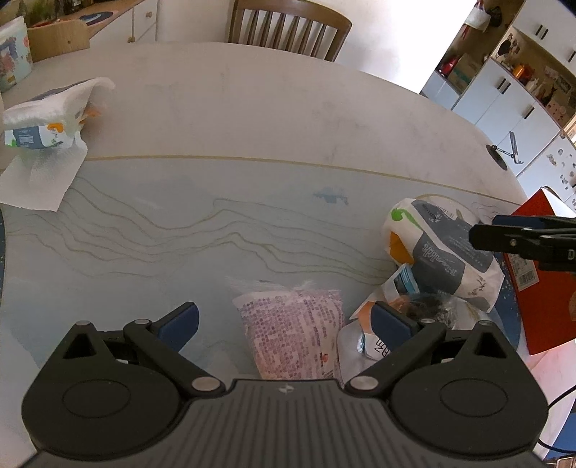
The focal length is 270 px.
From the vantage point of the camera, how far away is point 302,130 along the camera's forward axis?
0.29 meters

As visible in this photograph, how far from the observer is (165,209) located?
0.657 feet

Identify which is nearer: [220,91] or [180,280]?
[180,280]

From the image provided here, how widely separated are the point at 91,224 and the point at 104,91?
13.8 cm

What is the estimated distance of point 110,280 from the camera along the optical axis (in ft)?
0.53

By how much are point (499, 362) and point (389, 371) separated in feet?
0.12

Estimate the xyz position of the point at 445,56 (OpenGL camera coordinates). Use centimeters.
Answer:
(176.2, 201.5, -204.4)

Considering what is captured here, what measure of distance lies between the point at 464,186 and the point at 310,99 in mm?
274

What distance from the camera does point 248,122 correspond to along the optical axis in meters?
0.28

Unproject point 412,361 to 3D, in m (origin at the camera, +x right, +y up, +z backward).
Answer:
(0.037, -0.035, -0.066)

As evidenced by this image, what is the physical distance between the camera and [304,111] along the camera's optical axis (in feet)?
1.05

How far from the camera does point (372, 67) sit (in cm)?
104.3

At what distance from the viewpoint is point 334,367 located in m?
0.14

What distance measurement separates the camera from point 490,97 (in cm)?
163.7

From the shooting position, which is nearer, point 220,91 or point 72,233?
point 72,233

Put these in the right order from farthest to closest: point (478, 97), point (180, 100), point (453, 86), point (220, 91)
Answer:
point (453, 86), point (478, 97), point (220, 91), point (180, 100)

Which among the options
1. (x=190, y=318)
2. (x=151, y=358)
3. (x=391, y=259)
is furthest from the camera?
(x=391, y=259)

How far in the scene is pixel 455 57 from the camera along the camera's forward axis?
6.351 ft

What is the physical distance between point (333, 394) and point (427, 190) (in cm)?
32.6

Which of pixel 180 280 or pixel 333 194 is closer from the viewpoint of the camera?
pixel 180 280

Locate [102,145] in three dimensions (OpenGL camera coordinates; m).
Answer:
(-0.184, 0.094, -0.212)

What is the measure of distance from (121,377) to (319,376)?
0.11 metres

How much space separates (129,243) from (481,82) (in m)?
2.88
